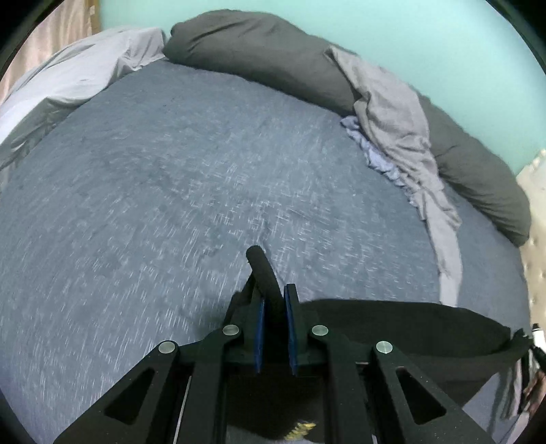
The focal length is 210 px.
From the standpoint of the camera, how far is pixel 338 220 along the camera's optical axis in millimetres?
323

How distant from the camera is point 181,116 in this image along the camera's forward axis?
368 millimetres

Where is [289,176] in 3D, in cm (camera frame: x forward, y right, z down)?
(34.5, 2.7, -9.5)

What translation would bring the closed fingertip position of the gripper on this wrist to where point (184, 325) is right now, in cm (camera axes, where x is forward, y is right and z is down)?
(6.7, -9.6, 6.5)

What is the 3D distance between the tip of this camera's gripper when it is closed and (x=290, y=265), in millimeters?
137

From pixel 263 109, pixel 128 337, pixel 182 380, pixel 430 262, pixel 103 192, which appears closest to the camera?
pixel 182 380

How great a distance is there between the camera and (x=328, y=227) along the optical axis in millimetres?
311

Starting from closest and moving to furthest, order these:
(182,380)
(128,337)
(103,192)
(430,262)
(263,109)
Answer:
(182,380), (128,337), (103,192), (430,262), (263,109)

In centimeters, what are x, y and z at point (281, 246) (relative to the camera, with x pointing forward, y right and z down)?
(27.7, 1.0, 1.8)

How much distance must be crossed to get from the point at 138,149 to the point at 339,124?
482mm

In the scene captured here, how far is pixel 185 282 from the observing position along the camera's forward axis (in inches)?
8.69

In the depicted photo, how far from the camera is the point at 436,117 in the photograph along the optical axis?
0.486 m

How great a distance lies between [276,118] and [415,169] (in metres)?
0.368

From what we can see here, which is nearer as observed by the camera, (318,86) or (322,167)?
(322,167)

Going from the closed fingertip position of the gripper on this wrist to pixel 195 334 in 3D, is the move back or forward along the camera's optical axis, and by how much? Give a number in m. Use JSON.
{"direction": "forward", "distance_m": 0.065}

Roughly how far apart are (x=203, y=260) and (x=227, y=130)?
269mm

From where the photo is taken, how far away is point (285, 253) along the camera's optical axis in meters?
0.272

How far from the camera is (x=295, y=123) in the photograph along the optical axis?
1.435ft

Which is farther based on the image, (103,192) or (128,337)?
(103,192)

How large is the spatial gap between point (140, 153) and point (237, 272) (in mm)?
272

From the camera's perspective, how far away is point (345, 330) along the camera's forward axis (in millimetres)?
204

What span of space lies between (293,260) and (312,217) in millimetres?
80

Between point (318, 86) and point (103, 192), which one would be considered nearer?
point (103, 192)

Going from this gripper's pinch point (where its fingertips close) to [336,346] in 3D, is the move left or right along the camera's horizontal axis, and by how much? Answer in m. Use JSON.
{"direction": "right", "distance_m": 0.024}

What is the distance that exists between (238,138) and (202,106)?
151 millimetres

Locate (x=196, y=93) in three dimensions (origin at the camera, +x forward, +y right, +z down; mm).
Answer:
(419, -195, -350)

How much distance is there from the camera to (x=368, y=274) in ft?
0.947
